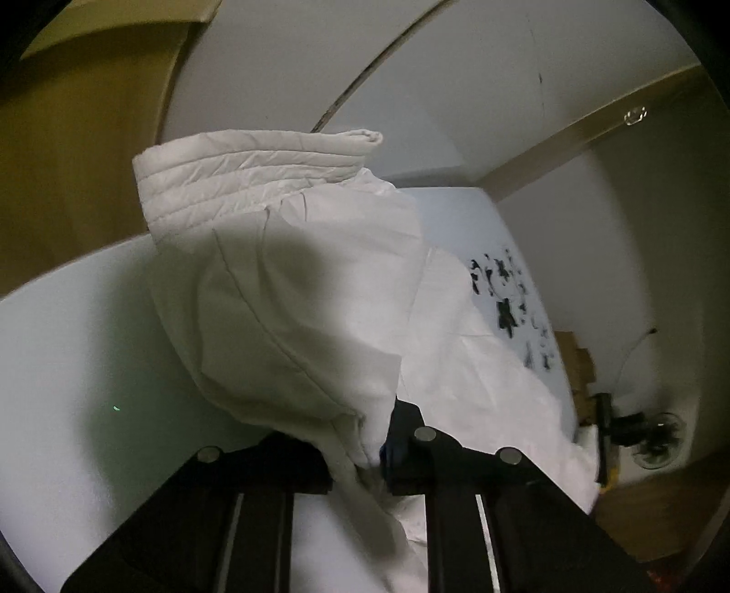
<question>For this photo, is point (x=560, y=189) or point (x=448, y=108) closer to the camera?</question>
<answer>Closer: point (x=448, y=108)</answer>
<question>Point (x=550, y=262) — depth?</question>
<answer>It's 131.7 centimetres away.</answer>
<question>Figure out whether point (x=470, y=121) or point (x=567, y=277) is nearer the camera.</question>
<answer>The nearer one is point (x=470, y=121).</answer>
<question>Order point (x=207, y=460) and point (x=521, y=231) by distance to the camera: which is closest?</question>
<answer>Point (x=207, y=460).</answer>
